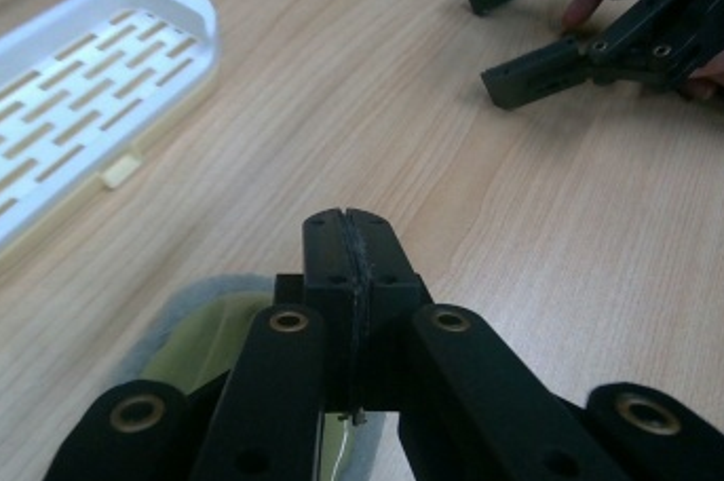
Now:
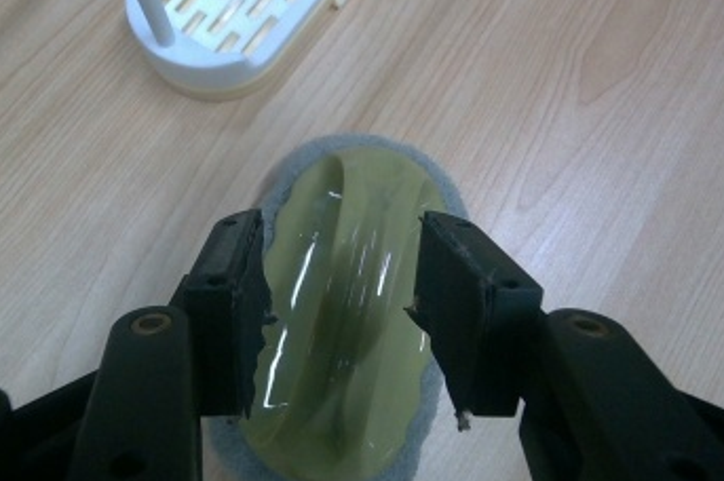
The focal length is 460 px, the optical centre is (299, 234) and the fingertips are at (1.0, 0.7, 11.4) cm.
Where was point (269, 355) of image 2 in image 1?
out of view
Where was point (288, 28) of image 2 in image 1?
[22, 215]
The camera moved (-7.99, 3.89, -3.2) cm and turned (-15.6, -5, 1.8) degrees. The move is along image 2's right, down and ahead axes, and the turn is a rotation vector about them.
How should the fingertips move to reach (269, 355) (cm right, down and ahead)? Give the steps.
Same point in image 1: out of view, so can't triangulate
Depth by eye ≈ 14.5 cm
Right of the camera = (x − centre x) × depth ÷ focal length = (269 − 299) × 14.5 ÷ 460 = -0.9 cm
Down from the camera = (y − centre y) × depth ÷ focal length = (355 − 234) × 14.5 ÷ 460 = 3.8 cm
From the fingertips = (right, down, depth) − fingertips = (-0.9, 3.8, 14.5) − (1.0, 0.7, 11.4) = (-1.9, 3.1, 3.1) cm
Is that point where the fingertips would close? no
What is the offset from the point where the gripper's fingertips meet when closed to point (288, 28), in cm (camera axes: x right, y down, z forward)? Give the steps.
Same point in image 1: (22, 215)
Lens distortion: small
Corrected for the turn = (22, 215) rotated by (15.6, 5, -1.8) degrees = (61, 97)
Shift in x = 61 − 288 = -227 px
Pixels from centre = 61 − 299 = -238 px
Depth = (focal length × move right − pixels from centre × move ahead) ÷ shift = (460 × (-7.99) − (-238) × (-3.2)) ÷ (-227) = (-3675.4 − 761.6) ÷ (-227) = -4437 ÷ (-227) = 19.5 cm
Right of the camera = (x − centre x) × depth ÷ focal length = (288 − 299) × 19.5 ÷ 460 = -0.5 cm
Down from the camera = (y − centre y) × depth ÷ focal length = (28 − 234) × 19.5 ÷ 460 = -8.7 cm
From the fingertips = (right, down, depth) − fingertips = (-0.5, -8.7, 19.5) − (1.0, 0.7, 11.4) = (-1.5, -9.4, 8.1) cm
Is that point where the fingertips would close? no
